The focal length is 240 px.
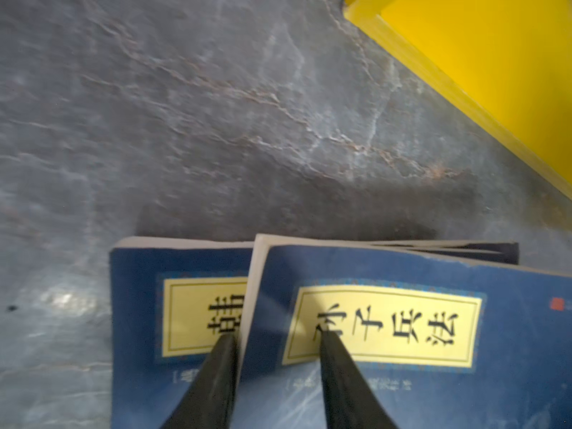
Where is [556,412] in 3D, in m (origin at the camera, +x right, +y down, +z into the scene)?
(0.139, 0.095, 0.133)

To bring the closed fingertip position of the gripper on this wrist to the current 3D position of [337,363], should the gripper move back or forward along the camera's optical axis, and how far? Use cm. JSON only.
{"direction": "back", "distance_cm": 1.8}

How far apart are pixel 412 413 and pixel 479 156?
16.9 centimetres

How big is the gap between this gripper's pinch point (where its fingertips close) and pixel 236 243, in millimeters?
45

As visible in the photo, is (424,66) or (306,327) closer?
(306,327)

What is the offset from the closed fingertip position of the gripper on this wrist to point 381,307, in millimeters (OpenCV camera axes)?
(46, -13, 9)

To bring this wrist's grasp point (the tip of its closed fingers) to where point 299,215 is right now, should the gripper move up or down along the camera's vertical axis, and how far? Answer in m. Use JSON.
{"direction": "up", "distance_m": 0.050}

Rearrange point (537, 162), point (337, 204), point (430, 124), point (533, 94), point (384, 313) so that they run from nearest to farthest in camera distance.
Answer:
point (384, 313) → point (337, 204) → point (430, 124) → point (533, 94) → point (537, 162)

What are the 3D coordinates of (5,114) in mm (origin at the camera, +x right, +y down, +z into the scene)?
(-91, -30, 73)

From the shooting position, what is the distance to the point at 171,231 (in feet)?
0.331

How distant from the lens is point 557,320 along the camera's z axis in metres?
0.127

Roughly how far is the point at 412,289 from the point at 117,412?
125 mm

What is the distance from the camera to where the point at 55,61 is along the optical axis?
0.252 ft

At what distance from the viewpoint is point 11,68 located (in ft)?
0.237

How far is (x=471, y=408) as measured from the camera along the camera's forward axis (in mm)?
118

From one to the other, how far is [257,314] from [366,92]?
12.0 centimetres

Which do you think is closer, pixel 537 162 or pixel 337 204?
pixel 337 204

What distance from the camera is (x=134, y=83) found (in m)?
0.087

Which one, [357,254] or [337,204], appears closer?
[357,254]

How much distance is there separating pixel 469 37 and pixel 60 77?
20.3 centimetres

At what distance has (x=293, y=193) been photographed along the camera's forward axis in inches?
4.87

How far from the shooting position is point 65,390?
0.092 m

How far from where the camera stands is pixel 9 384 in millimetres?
84

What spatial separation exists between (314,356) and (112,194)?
0.321 ft

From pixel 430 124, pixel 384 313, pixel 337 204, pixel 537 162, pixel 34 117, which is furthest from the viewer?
pixel 537 162

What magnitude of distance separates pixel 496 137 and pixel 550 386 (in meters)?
0.151

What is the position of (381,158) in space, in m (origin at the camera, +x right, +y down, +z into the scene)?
(0.056, -0.031, 0.145)
